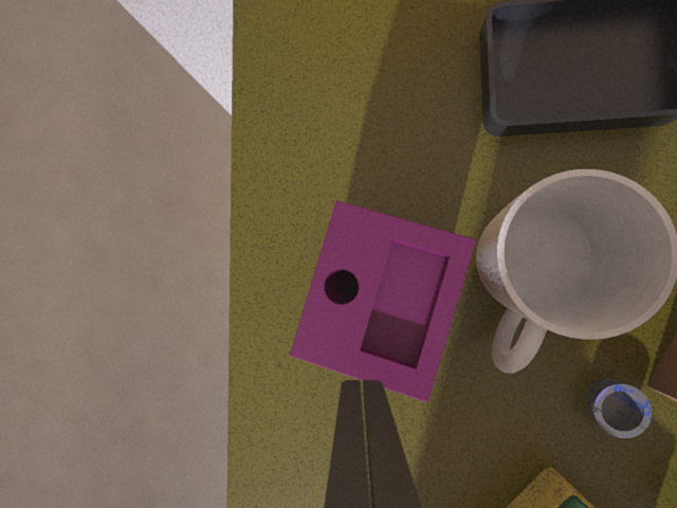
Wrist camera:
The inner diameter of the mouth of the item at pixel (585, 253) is 3 in.
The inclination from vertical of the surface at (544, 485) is 0°.
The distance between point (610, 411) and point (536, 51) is 9 in.
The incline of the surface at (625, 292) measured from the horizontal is 86°.
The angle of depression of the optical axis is 82°.
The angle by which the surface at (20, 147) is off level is 90°.
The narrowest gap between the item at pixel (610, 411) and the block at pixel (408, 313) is 4 in.
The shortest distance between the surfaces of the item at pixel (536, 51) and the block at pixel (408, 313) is 3 in.
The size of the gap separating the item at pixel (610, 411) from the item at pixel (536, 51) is 6 in.
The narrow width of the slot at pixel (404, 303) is 1 in.
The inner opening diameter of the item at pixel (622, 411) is 1 in.
